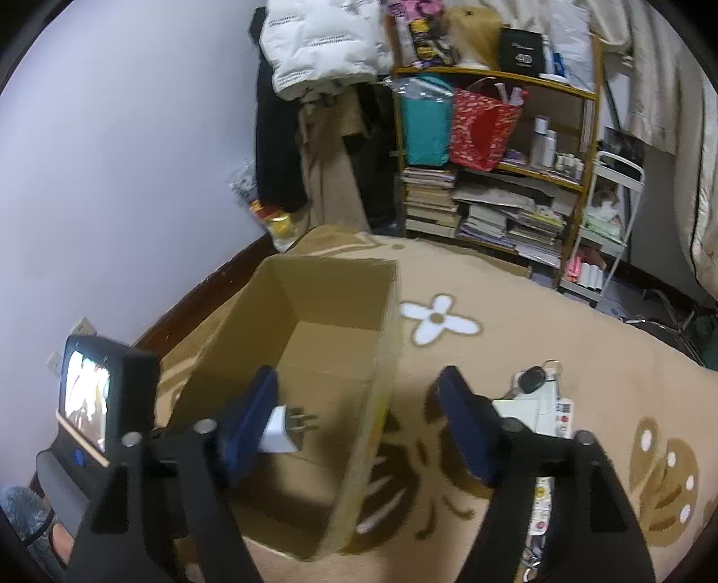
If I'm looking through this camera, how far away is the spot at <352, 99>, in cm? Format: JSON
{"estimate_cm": 80.2}
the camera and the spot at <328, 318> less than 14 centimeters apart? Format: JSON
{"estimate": false}
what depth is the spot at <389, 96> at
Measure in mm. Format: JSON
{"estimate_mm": 866}
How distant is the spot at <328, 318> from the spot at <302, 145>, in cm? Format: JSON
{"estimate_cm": 77.6}
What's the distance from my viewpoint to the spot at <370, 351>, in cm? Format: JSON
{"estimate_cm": 30.8}
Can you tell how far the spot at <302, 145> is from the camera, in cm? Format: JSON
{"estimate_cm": 85.0}
